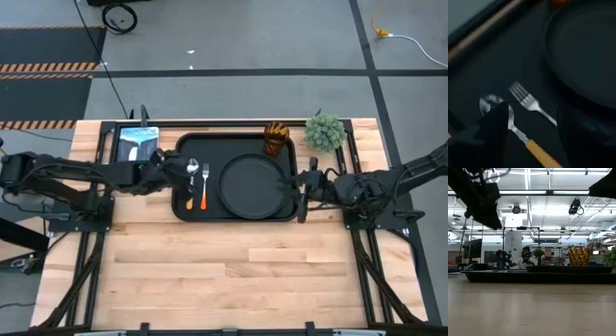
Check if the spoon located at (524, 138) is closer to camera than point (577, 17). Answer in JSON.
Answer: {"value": true}
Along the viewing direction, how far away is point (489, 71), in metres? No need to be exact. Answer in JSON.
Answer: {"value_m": 0.29}
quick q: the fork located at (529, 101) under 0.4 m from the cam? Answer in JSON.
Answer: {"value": true}
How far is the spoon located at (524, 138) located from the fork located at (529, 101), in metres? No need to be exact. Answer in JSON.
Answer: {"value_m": 0.06}
